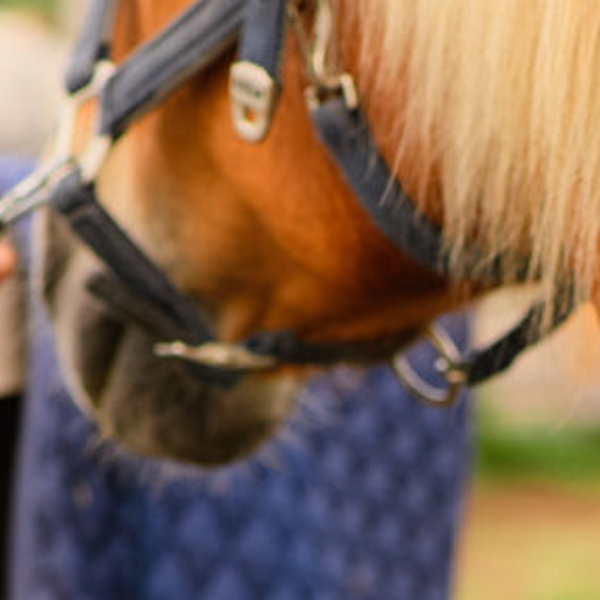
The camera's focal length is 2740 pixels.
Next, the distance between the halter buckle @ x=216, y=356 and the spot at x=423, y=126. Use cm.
~25cm
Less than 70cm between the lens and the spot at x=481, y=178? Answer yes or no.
no
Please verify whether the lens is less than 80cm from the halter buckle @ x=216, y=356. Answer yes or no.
no
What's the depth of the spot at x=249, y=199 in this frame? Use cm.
~142cm
